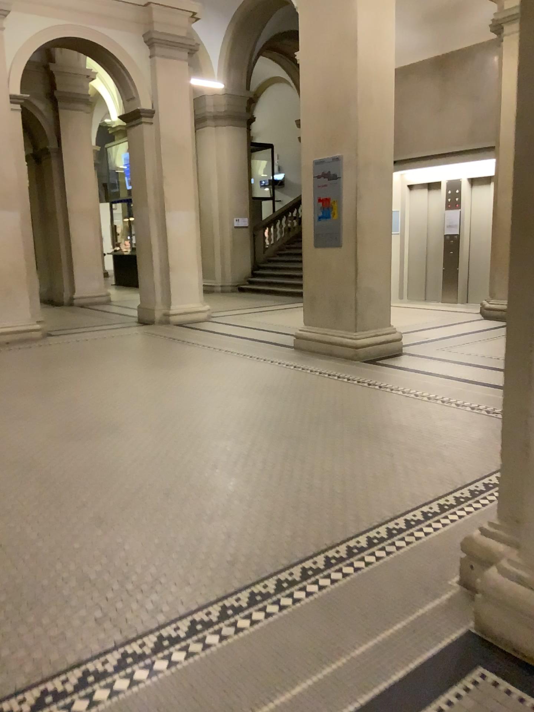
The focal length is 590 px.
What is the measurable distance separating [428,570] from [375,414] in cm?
201

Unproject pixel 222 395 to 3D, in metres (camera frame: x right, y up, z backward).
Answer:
(-0.35, -0.38, -4.84)

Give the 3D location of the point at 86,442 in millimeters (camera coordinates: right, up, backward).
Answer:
(-1154, -605, -3807)

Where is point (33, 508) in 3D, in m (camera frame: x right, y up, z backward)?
(-1.13, -0.78, -2.88)

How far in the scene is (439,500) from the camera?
112 inches

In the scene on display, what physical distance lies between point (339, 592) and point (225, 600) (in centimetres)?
41

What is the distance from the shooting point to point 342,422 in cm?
406

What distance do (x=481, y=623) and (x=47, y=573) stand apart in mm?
1596

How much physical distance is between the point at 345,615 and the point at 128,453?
6.37 ft

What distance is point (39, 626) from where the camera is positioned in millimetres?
1999

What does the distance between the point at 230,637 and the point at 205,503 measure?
3.26ft

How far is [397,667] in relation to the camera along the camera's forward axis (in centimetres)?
176

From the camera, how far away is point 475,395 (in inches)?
179

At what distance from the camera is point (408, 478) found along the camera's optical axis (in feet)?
10.2

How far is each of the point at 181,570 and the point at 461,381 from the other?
3357 mm

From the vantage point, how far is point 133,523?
269cm

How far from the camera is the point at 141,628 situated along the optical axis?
6.46ft

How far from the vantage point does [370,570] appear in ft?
7.47
